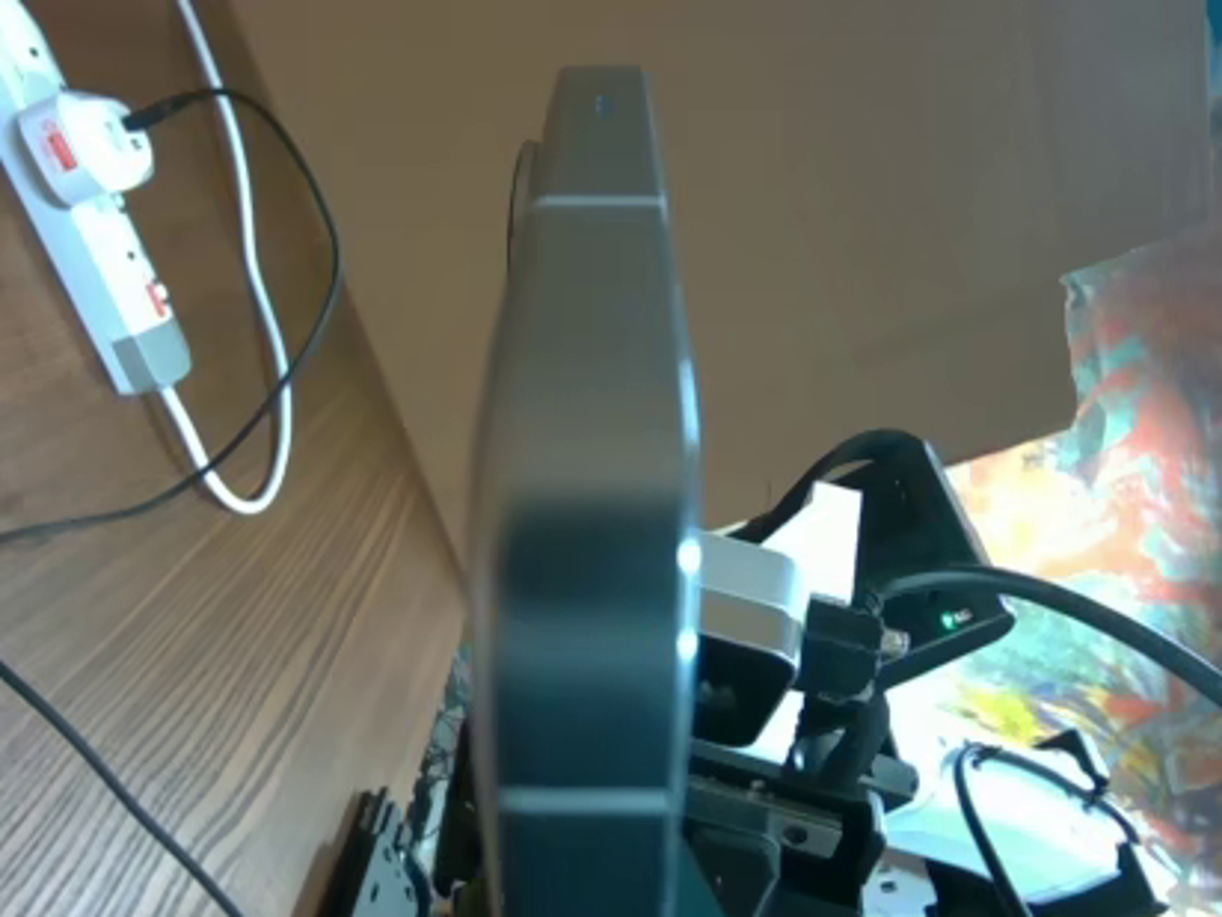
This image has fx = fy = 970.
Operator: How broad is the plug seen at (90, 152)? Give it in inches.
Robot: Somewhere near 1.8 inches.
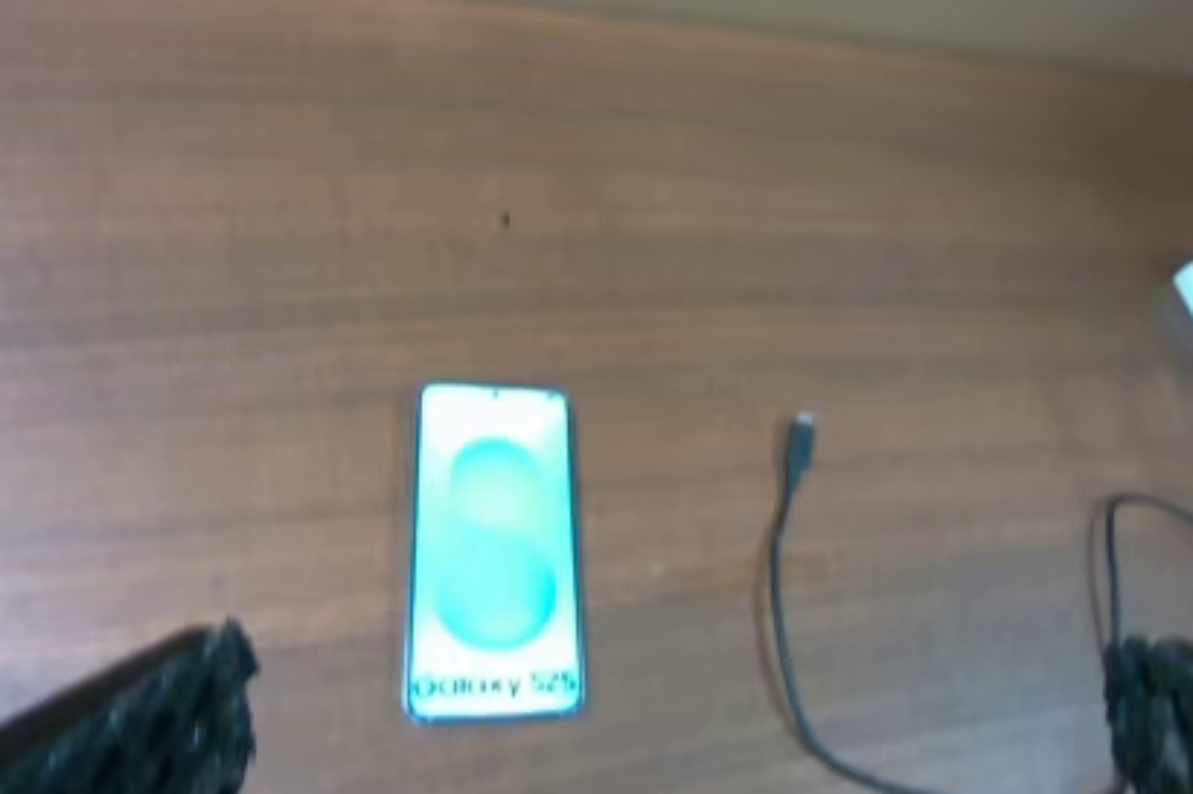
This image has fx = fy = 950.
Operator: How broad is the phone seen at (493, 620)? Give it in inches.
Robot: Somewhere near 2.7 inches.
